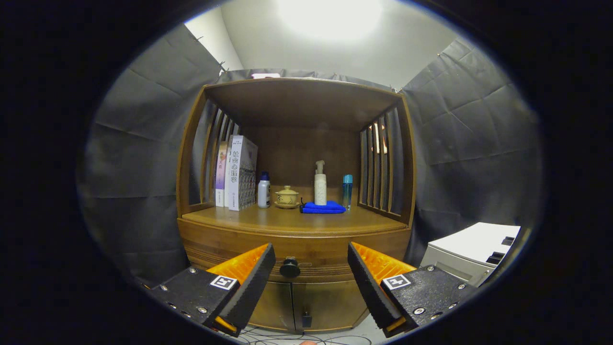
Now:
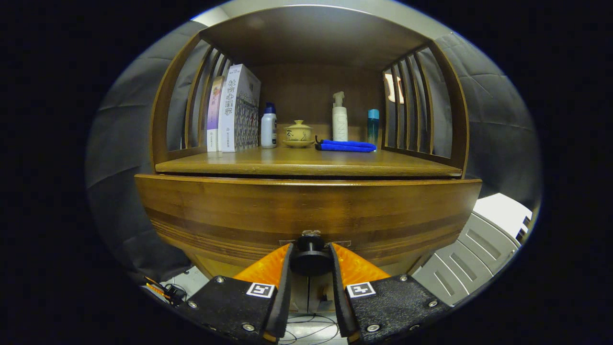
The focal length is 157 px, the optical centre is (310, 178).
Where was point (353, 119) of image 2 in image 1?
[333, 180]
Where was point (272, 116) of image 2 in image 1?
[266, 182]
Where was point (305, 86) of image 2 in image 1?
[294, 151]
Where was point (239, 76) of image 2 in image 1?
[241, 148]
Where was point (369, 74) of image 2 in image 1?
[348, 136]
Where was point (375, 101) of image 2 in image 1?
[352, 161]
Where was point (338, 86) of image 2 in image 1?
[321, 149]
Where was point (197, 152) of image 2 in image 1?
[208, 206]
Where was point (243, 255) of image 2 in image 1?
hidden
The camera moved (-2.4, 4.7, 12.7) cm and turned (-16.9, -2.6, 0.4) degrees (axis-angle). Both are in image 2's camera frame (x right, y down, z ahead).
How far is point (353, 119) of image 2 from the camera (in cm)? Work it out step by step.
Same point in image 1: (333, 180)
Lens distortion: too large to triangulate
Depth ≈ 47.7 cm
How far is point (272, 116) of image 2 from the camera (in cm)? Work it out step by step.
Same point in image 1: (266, 182)
Lens distortion: too large to triangulate
Depth ≈ 35.6 cm
